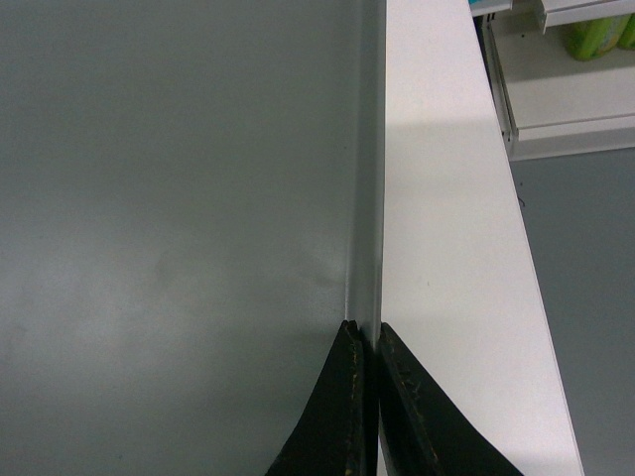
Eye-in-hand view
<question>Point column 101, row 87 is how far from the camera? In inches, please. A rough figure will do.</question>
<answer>6 inches</answer>
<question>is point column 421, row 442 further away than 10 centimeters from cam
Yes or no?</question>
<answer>no</answer>
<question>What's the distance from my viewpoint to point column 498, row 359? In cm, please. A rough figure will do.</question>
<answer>22 centimeters</answer>
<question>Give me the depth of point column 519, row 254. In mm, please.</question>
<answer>241 millimeters</answer>
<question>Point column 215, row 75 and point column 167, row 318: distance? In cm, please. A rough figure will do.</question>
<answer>8 centimeters</answer>
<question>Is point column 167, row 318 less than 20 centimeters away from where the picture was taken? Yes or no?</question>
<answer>yes</answer>
